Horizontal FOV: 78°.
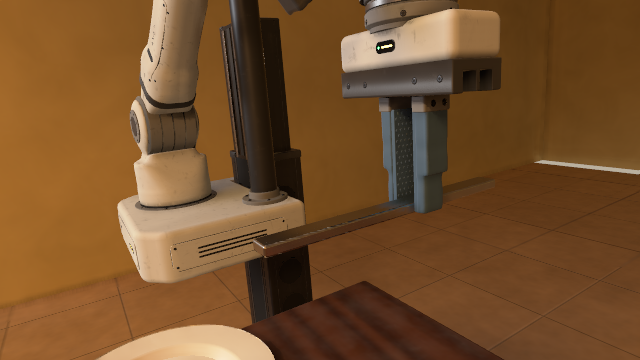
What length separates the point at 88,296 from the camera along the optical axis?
2427 mm

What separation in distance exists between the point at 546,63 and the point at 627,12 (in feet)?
3.05

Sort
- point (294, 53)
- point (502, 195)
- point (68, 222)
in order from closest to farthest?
1. point (68, 222)
2. point (294, 53)
3. point (502, 195)

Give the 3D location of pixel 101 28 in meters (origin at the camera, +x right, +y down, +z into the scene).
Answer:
(-1.324, -0.918, 2.414)

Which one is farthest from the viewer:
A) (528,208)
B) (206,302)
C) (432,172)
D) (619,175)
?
(619,175)

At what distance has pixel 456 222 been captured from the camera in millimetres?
3202

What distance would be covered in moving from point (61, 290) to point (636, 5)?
18.819ft

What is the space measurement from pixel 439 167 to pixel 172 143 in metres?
0.63

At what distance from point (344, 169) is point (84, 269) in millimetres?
2100

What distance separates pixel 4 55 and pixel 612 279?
354.0 cm

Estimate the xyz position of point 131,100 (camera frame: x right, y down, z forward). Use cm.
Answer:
(-121.1, -51.1, 255.9)

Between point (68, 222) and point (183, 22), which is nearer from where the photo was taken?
point (183, 22)

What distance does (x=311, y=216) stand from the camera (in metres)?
3.43

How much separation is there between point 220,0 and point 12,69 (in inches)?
51.88

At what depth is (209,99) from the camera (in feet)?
9.26

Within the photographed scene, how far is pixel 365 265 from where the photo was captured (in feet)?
8.39

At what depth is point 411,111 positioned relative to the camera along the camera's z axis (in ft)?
0.99

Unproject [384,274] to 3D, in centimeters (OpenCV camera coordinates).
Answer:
(39.1, 57.3, 241.7)

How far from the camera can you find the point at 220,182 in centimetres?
97.9

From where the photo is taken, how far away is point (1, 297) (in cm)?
234.6

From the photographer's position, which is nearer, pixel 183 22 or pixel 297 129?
pixel 183 22

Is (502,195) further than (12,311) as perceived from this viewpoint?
Yes

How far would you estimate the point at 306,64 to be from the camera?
319.0 centimetres
